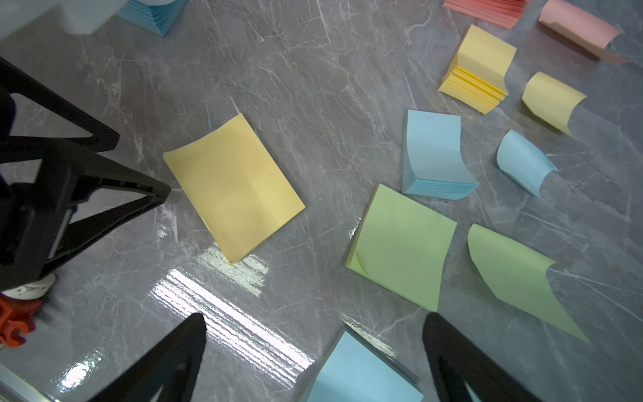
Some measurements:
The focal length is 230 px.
In camera coordinates, the curled yellow page at (554, 99) has a depth of 22.8cm.
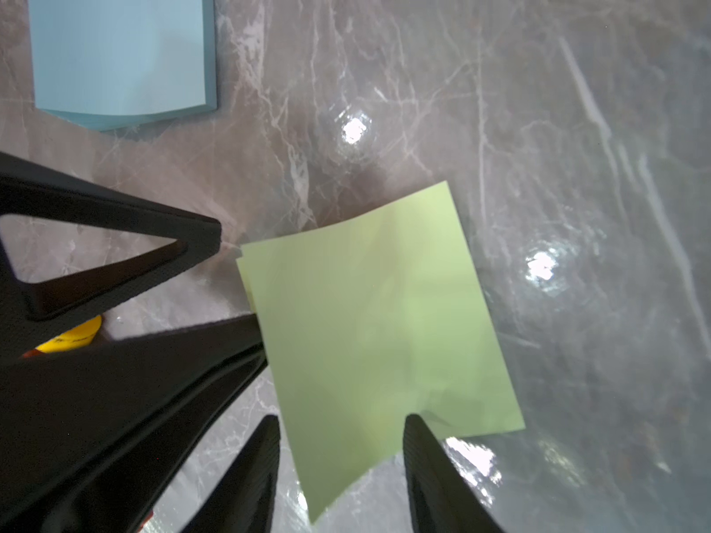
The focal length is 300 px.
In camera coordinates, the point at (150, 152) has a depth of 14.0cm.
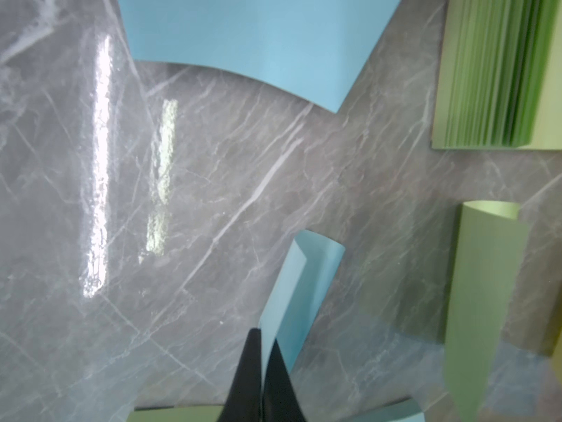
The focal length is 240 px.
In camera coordinates, the point at (34, 225) has a depth of 9.0cm.
